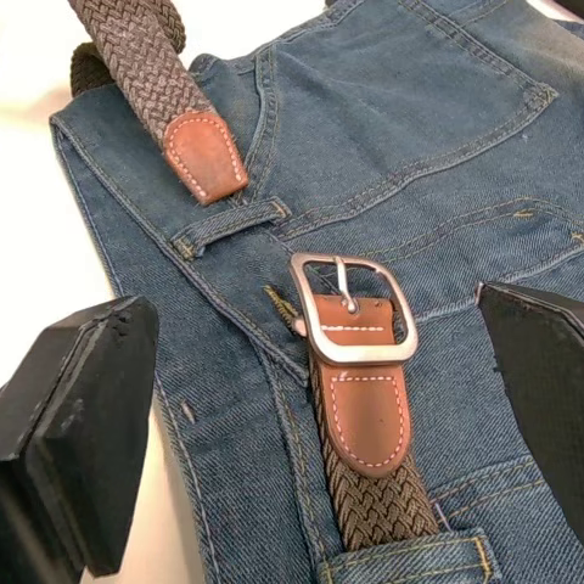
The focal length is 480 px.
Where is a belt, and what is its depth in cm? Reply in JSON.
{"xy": [381, 501], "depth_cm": 13.9}
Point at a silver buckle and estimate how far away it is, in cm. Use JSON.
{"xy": [332, 352], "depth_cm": 14.8}
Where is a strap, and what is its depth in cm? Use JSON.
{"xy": [138, 48], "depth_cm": 21.4}
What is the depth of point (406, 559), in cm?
12.7
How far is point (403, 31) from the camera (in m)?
0.321
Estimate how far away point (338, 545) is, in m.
0.131
